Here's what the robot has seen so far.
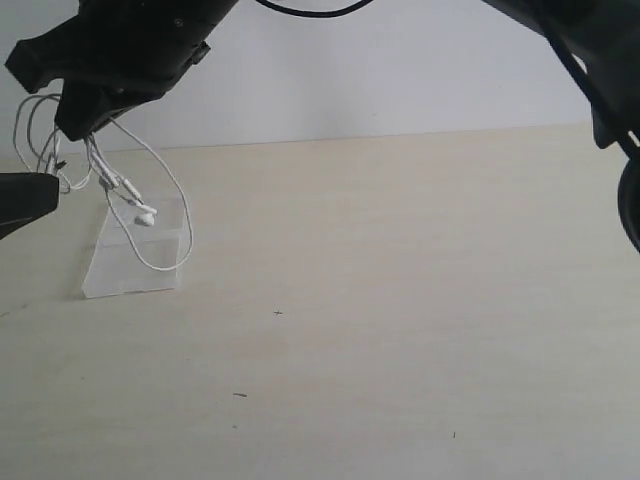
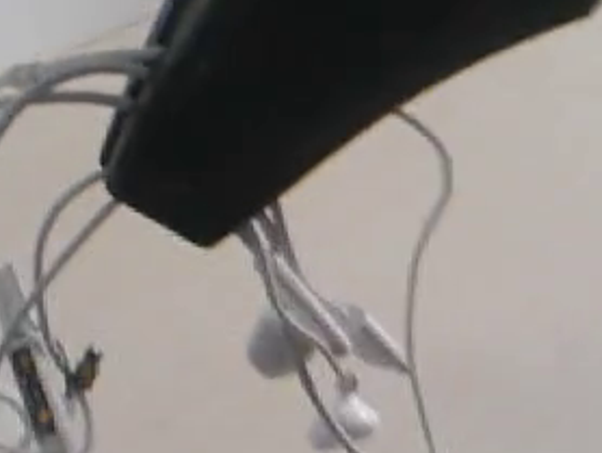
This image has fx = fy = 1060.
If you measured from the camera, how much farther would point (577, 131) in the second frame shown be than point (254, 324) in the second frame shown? 97 millimeters.
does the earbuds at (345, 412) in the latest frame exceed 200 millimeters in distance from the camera Yes.
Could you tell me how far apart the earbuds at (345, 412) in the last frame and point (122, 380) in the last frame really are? 105 millimeters.
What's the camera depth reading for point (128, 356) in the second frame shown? 501 millimeters.
